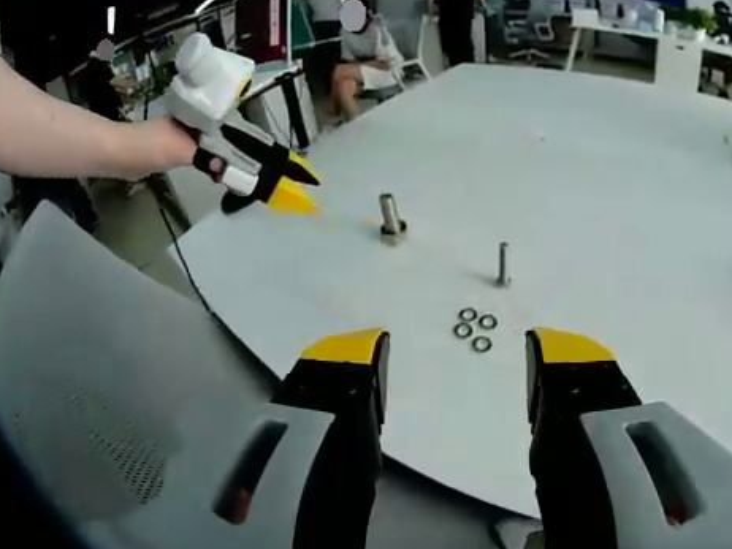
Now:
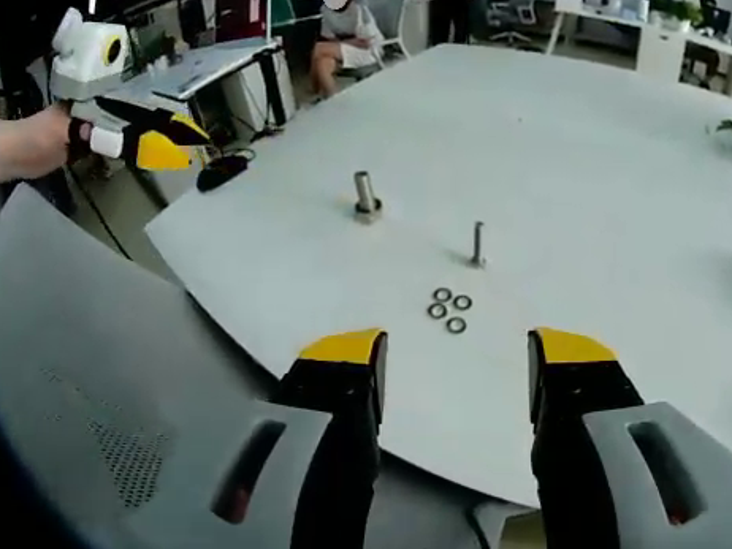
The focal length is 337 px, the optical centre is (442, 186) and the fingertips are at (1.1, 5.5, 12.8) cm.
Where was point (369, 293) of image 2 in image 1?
[394, 313]
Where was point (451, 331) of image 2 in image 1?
[476, 350]
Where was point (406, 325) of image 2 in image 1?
[430, 344]
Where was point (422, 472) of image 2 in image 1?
[435, 484]
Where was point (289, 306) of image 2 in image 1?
[315, 327]
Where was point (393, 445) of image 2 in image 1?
[411, 460]
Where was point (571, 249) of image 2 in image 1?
[593, 265]
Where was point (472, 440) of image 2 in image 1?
[492, 455]
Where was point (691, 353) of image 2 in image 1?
[710, 365]
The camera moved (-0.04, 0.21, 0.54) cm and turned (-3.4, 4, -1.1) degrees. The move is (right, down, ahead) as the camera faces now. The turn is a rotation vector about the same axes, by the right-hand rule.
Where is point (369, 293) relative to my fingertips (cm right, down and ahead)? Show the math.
In image 1: (394, 313)
Lens distortion: small
With the camera's turn undone = (394, 313) rotated by (3.4, -4, 1.1) degrees = (369, 291)
Shift in y = 291 − 293 = -2 px, too small to triangulate
Depth by eye ≈ 32.1 cm
Right of the camera ≈ -7.3 cm
Down from the camera ≈ 10.8 cm
Offset = (right, down, depth) − fingertips = (-7.3, 10.8, 32.1) − (1.1, 5.5, 12.8) = (-8.4, 5.3, 19.3) cm
Between the fingers? no
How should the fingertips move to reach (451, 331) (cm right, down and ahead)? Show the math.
In image 1: (476, 350)
Lens distortion: too large to triangulate
Depth by eye ≈ 28.2 cm
Right of the camera ≈ 0.8 cm
Down from the camera ≈ 13.0 cm
Offset = (right, down, depth) − fingertips = (0.8, 13.0, 28.2) − (1.1, 5.5, 12.8) = (-0.3, 7.5, 15.4) cm
Between the fingers? no
